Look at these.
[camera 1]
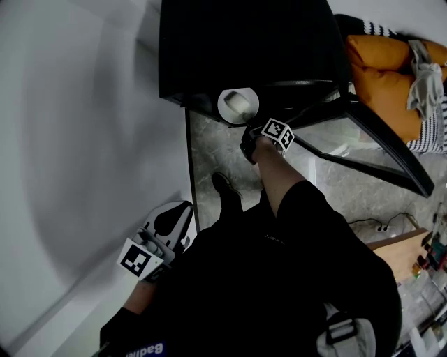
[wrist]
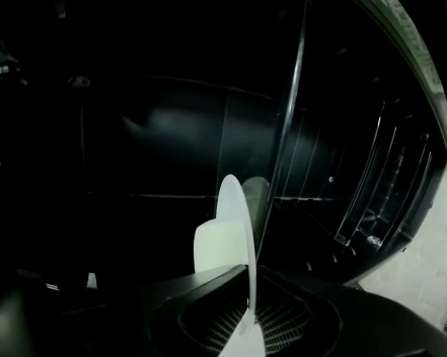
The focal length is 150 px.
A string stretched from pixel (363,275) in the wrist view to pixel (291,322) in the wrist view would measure 28.0 centimeters.
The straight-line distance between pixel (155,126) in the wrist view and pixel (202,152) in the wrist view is 12.1 centimeters.
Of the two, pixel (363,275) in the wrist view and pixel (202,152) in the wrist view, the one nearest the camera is pixel (363,275) in the wrist view.
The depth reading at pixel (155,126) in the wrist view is 33.3 centimeters.
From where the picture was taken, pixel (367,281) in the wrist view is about 33.1 centimeters away.
